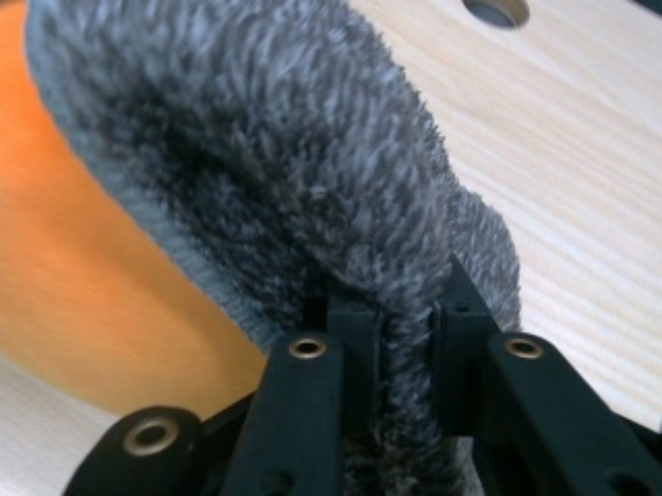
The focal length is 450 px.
[request] quick check: the surface at 398,412 or the surface at 468,50 closer to cam?
[reply] surface at 398,412
[request] What's the depth of the grey cloth at 274,156 in this frame? Report lengths in m. Leave out the unit.
[reply] 0.072
[request] Is the surface at 551,145 farther from the camera than the surface at 420,263?
[reply] Yes.
